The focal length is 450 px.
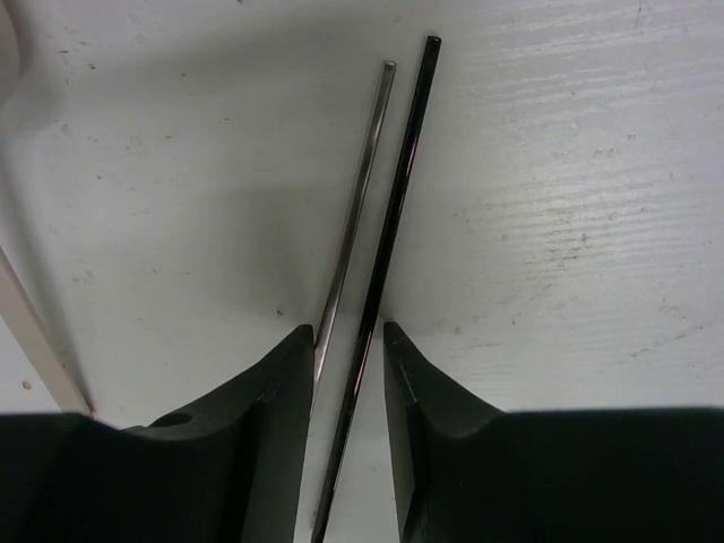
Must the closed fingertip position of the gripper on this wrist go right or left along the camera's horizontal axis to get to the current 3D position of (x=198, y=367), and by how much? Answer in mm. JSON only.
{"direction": "left", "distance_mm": 59}

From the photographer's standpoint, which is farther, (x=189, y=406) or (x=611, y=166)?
(x=611, y=166)

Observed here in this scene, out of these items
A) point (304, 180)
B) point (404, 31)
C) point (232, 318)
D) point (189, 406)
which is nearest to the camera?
point (189, 406)

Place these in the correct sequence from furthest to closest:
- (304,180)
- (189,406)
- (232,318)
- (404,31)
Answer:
(232,318), (304,180), (404,31), (189,406)

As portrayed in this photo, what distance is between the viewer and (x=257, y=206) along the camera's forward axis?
0.434 ft

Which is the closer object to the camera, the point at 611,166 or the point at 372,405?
the point at 611,166

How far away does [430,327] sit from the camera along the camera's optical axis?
0.148m

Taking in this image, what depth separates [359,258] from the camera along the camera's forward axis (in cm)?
13.8

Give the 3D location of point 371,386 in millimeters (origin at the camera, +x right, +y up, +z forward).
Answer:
(3, -41, 166)

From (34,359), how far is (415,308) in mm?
148

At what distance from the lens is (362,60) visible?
10.8cm

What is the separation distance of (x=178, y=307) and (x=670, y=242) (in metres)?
0.156

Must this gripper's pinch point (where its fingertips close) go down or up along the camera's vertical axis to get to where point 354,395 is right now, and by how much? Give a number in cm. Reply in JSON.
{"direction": "down", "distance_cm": 2.6}

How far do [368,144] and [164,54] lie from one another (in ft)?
0.184

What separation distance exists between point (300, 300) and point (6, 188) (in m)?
0.099

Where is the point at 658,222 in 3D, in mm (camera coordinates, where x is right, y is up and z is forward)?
(80, 14, 120)

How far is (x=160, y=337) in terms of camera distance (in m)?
0.166

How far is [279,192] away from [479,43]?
2.54 inches

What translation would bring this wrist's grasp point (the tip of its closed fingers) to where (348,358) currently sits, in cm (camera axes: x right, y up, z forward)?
(0.0, -1.1, 1.1)

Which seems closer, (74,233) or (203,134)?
(203,134)

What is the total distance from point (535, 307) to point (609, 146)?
0.169ft

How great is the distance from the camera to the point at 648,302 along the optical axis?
13.4 centimetres

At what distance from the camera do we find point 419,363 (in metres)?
0.104

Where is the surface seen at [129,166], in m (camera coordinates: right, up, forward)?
(-0.069, 0.032, 0.130)

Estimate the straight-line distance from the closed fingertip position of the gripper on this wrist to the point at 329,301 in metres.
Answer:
0.012

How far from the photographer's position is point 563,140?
0.112 metres

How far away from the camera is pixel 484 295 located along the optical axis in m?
0.139
